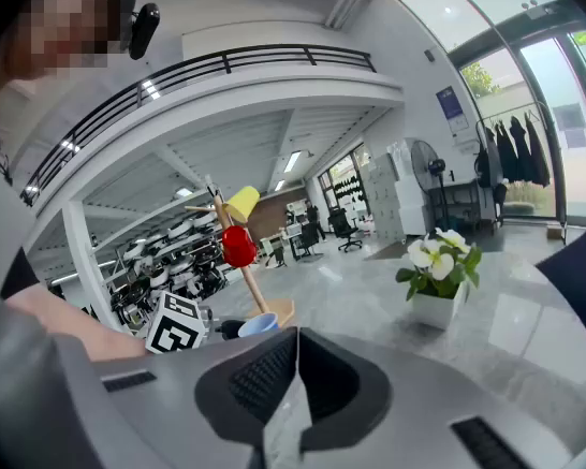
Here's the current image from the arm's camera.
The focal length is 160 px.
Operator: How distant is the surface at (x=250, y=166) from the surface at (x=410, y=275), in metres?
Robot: 4.36
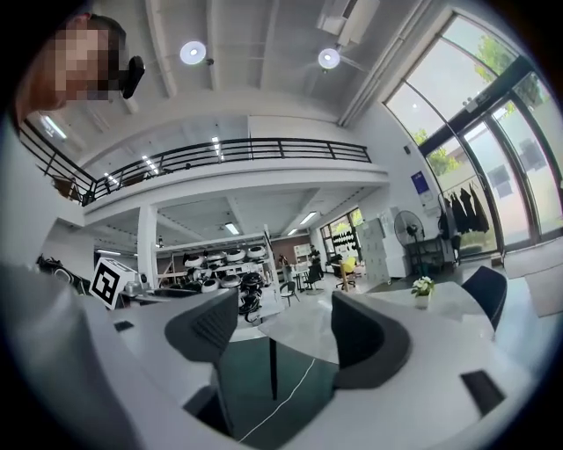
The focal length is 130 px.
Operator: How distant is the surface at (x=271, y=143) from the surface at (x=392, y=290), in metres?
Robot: 4.08
